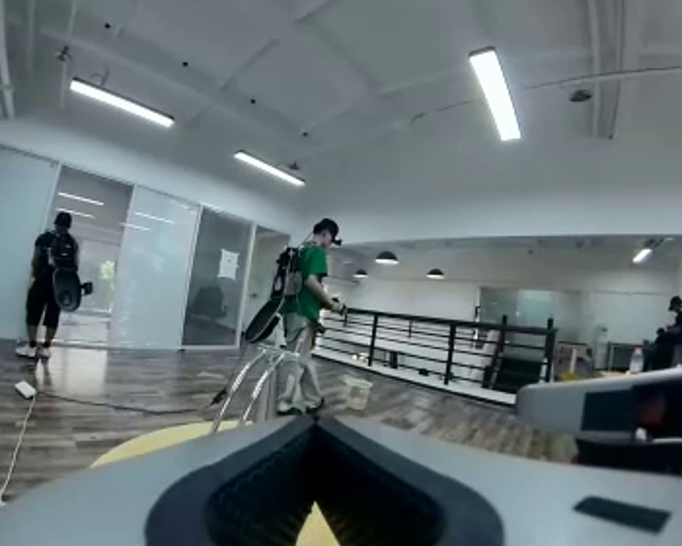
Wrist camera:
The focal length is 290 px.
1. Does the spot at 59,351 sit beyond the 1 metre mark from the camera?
Yes.
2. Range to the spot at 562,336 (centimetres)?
Roughly 593.4 centimetres.
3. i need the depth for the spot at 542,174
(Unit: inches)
Roughly 140.0 inches.
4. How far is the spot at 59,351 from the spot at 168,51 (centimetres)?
Roughly 413.0 centimetres.
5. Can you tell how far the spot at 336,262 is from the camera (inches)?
Roughly 269.6 inches.
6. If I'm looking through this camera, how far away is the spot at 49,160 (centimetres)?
Roughly 280.7 centimetres.
